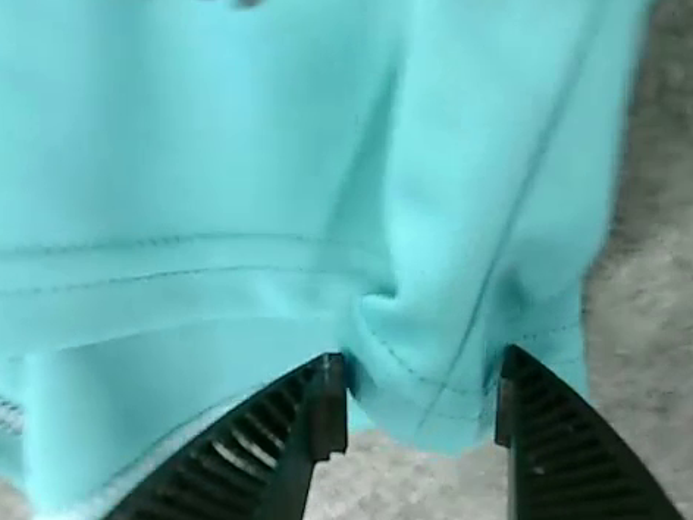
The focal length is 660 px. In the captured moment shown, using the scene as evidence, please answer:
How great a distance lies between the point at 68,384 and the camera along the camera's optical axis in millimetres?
136

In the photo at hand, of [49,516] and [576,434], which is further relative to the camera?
[49,516]

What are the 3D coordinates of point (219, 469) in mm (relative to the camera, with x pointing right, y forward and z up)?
(-19, 99, -31)

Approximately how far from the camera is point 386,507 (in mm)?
170

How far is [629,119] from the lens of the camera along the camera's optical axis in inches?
5.55

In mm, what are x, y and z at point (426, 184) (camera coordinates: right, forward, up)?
(15, 120, 14)

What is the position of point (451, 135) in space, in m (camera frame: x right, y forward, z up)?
(0.018, 0.116, 0.022)

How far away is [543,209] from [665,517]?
59 mm

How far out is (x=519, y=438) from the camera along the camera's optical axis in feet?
0.33

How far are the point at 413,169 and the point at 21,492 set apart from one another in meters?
0.15

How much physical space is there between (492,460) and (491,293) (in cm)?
5.5

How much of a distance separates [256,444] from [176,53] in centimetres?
7.2

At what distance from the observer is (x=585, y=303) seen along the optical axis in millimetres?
151

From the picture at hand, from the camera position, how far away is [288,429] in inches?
4.33

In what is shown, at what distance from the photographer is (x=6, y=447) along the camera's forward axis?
187 mm

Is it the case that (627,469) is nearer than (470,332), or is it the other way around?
(627,469)

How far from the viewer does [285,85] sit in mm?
125

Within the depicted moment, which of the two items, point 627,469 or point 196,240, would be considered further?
point 196,240

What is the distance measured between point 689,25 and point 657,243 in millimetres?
46

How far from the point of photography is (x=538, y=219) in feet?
0.41

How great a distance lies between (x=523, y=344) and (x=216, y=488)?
2.84 inches
